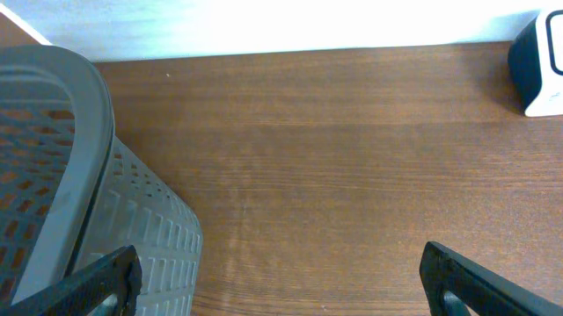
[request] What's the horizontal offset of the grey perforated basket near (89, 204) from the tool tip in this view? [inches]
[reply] left 3.8 in
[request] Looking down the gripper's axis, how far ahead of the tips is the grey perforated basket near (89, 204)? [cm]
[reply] 4.5 cm
